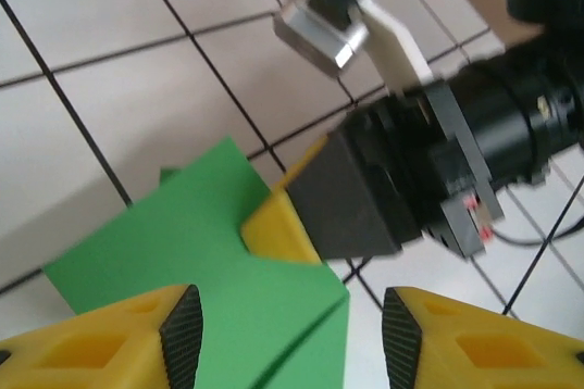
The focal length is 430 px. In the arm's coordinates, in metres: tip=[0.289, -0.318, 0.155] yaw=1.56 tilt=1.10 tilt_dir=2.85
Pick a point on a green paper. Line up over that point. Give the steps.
Green paper: at (177, 238)
Spot straight below the gripper: (147, 366)
Error right in the image ≈ -0.005 m (as if seen from straight overhead; perspective puts the point's pixel right of the landing spot)
Error up in the image ≈ 0.048 m
Image right, in the arm's axes = (cos(yaw), sin(yaw)) = (cos(1.56), sin(1.56)) = (0.011, 1.000)
Image up, in the arm's axes = (-sin(yaw), cos(yaw)) = (-1.000, 0.011)
Move = error right × image right + error up × image up = -0.005 × (0.011, 1.000) + 0.048 × (-1.000, 0.011) = (-0.048, -0.004) m
New position = tip + move = (0.289, -0.318) + (-0.048, -0.004) = (0.241, -0.322) m
Length of the move = √((-0.048)² + (-0.004)²) = 0.048 m
Lined up already (within 0.02 m)? 0.048 ≥ 0.02, so no
